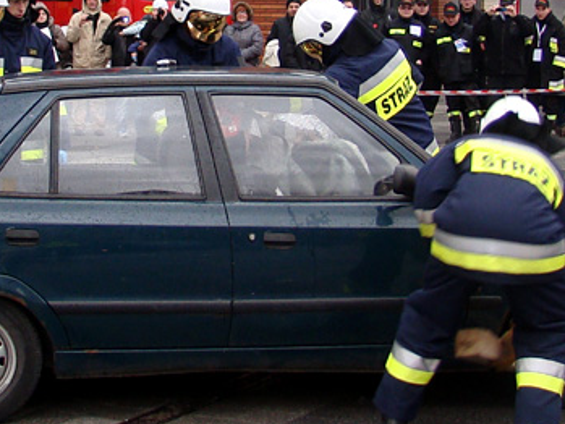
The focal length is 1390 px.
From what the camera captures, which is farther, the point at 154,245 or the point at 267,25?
the point at 267,25

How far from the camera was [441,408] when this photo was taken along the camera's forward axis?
626 cm

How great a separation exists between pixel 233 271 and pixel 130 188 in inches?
22.8

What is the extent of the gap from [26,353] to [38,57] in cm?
346

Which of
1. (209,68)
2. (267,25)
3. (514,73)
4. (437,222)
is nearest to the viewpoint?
(437,222)

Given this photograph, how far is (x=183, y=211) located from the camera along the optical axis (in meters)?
5.98

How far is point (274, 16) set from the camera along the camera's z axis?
23.2m

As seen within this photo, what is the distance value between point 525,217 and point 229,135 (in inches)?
60.4

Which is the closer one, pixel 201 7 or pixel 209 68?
pixel 209 68

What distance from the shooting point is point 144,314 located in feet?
19.6

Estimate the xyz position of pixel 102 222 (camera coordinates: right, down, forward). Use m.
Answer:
(-0.75, 0.04, 5.96)

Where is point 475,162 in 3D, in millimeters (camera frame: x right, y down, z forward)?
(734, -187, 5274)

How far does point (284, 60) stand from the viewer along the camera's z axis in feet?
52.7

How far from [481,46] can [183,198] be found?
12612 millimetres

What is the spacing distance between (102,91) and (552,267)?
217cm

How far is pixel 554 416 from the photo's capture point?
17.6 feet

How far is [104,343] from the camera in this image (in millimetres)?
6027

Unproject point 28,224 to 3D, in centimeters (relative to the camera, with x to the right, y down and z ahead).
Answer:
(-106, 5, 597)

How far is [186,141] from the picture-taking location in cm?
610

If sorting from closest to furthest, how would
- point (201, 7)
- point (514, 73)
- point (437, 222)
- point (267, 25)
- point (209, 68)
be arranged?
point (437, 222) → point (209, 68) → point (201, 7) → point (514, 73) → point (267, 25)

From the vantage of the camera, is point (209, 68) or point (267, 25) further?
point (267, 25)

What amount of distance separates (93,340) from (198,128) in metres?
1.01

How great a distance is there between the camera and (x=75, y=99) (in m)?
6.16
